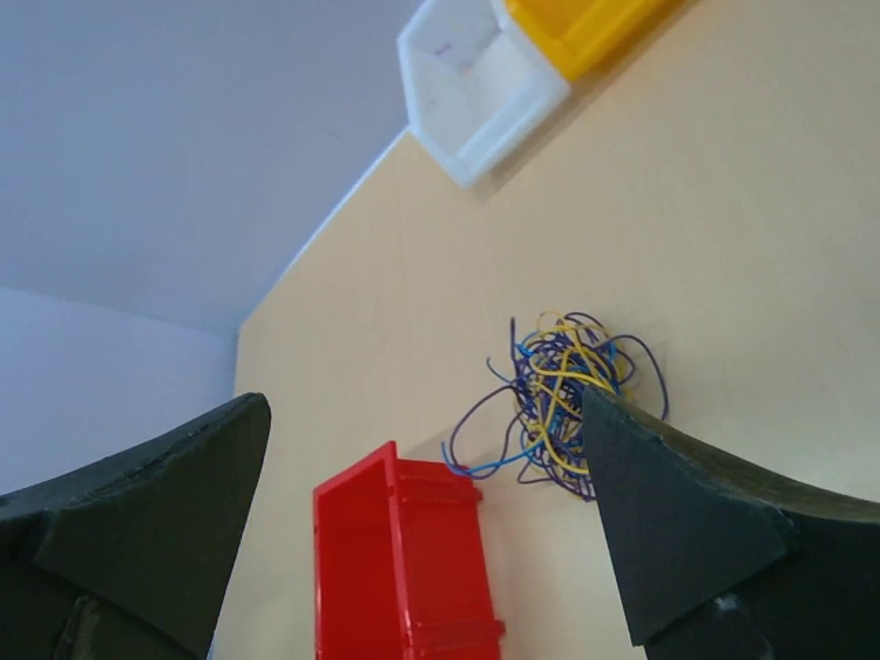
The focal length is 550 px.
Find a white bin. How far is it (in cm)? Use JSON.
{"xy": [481, 85], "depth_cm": 52.6}
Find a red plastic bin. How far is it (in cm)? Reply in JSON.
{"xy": [402, 585], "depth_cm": 32.9}
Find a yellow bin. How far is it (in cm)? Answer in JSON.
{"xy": [575, 33], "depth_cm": 37.6}
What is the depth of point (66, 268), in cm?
79.8
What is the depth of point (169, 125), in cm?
61.1
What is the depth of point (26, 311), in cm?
83.6
